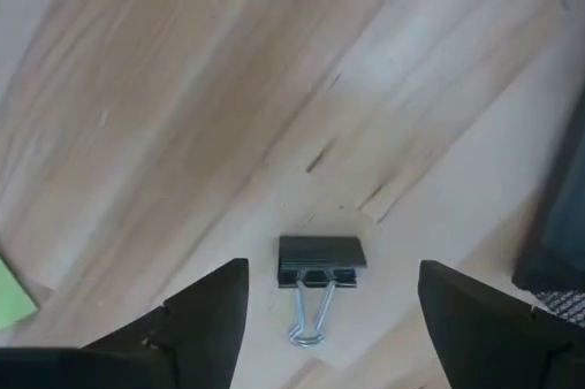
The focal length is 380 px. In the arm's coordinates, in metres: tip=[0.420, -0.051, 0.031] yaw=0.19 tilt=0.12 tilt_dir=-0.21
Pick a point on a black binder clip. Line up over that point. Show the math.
Black binder clip: at (321, 264)
Spot straight below the gripper: (314, 215)
Gap right in the image ≈ 0.001 m
Gap up in the image ≈ -0.015 m
Image right, in the arm's axes = (cos(yaw), sin(yaw)) = (cos(0.19), sin(0.19)) = (0.982, 0.189)
Image up, in the arm's axes = (-sin(yaw), cos(yaw)) = (-0.189, 0.982)
Move = gap right · image right + gap up · image up = 0.001 · (0.982, 0.189) + (-0.015) · (-0.189, 0.982) = (0.004, -0.015) m
Goal = tip + move = (0.420, -0.051) + (0.004, -0.015) = (0.424, -0.066) m
Length of the move = √(0.004² + (-0.015)²) = 0.016 m
Already lined up (within 0.02 m)? 0.016 < 0.02, so yes
